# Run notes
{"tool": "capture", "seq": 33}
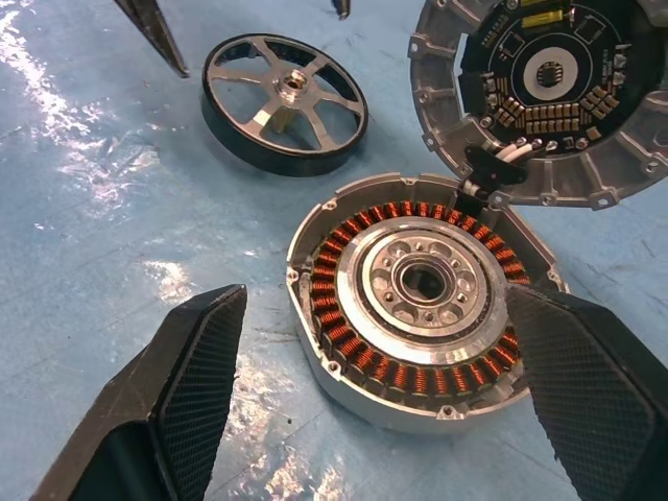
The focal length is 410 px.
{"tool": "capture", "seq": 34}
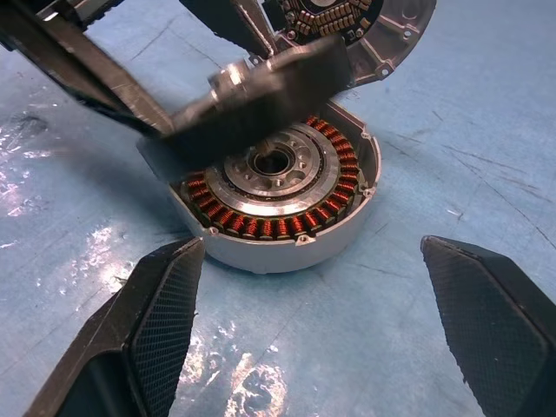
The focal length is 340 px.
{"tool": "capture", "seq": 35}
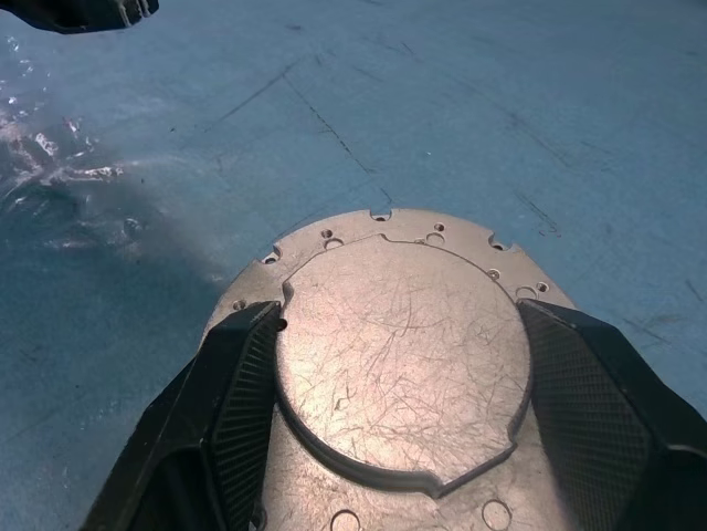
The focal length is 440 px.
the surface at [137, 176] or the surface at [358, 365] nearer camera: surface at [358, 365]
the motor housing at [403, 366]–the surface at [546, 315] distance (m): 0.03
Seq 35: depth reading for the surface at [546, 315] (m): 0.09
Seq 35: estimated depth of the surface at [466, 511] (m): 0.08
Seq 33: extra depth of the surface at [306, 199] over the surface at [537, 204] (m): 0.05
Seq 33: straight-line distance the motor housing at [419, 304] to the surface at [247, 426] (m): 0.07
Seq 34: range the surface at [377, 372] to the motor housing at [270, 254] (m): 0.06
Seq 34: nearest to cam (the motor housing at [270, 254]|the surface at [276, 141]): motor housing at [270, 254]
